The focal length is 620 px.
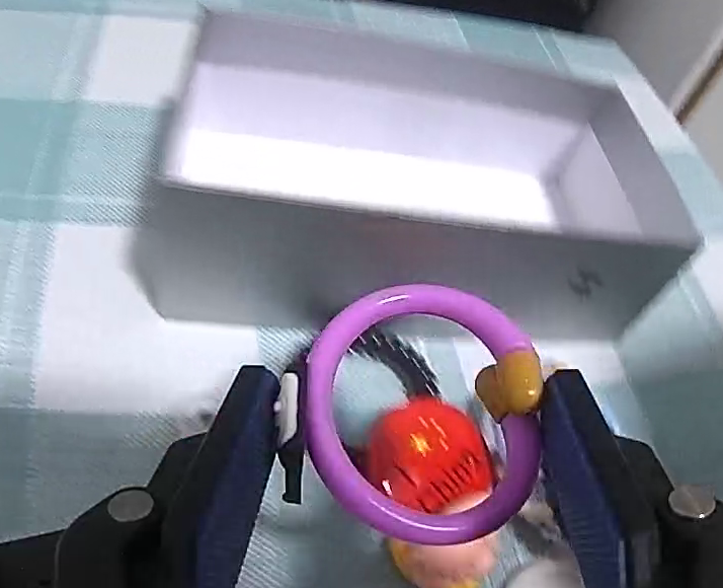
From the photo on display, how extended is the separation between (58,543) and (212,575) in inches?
0.83

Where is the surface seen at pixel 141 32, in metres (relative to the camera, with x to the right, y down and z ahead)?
(-0.116, -0.131, 0.288)

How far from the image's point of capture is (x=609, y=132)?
25.3 centimetres

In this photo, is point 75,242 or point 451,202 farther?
point 451,202

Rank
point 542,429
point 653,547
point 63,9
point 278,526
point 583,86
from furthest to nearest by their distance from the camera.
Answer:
point 63,9
point 583,86
point 278,526
point 542,429
point 653,547

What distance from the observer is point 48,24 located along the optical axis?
0.274 m

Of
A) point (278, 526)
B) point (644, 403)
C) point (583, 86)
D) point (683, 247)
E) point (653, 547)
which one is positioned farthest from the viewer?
point (583, 86)

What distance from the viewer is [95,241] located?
21.1cm

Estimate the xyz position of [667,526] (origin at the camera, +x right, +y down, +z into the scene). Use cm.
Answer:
(4.0, 3.2, 7.2)

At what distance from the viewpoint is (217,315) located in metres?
0.202

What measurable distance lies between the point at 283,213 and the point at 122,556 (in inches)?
4.33

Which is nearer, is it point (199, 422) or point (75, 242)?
point (199, 422)

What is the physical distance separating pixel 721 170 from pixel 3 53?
0.640 metres

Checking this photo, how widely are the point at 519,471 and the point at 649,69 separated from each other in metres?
0.500

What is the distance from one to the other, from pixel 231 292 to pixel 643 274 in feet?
0.460

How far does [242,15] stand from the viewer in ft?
0.698

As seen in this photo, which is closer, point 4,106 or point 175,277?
point 175,277

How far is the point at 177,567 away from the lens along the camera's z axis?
7.2 cm

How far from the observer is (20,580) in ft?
0.228

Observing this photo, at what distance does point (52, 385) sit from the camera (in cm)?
17.6

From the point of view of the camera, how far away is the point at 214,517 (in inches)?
3.19

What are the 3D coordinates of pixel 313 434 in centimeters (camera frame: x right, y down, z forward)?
(-0.9, 2.7, 11.8)

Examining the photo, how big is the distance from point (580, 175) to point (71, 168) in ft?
0.727
